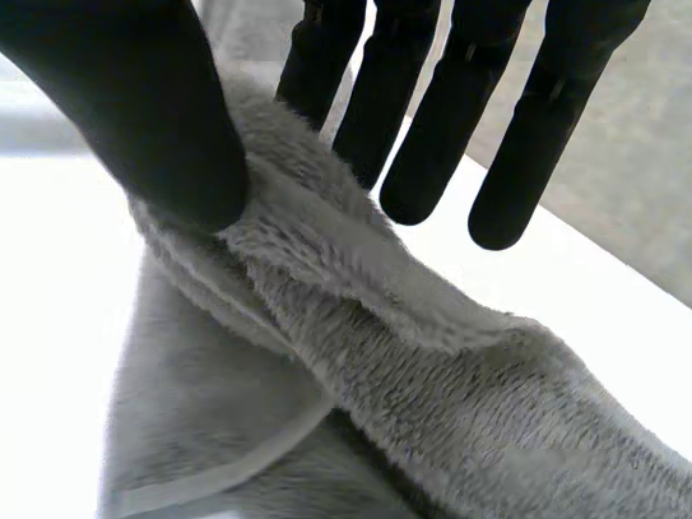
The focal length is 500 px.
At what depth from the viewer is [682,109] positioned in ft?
1.920

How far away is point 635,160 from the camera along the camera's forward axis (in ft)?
2.058

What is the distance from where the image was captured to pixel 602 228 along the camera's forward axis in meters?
0.666

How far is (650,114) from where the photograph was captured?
2.000 feet

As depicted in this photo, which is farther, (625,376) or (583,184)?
(583,184)

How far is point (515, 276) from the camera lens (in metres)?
0.475

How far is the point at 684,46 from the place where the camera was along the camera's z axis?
576mm

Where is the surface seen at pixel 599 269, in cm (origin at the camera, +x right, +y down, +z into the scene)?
(29.5, 1.2, 58.7)

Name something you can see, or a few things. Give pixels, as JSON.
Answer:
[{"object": "towel", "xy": [444, 371]}]

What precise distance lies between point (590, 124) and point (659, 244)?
17.7 centimetres

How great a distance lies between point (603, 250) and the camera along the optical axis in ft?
2.170

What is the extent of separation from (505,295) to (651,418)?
136 millimetres

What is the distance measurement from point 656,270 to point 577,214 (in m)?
0.119

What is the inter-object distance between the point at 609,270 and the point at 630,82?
0.788 ft

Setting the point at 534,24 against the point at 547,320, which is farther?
the point at 534,24

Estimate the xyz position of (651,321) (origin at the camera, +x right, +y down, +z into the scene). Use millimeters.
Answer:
(309, 63, 512)

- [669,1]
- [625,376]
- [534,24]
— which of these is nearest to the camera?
[625,376]

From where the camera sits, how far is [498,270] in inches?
18.43
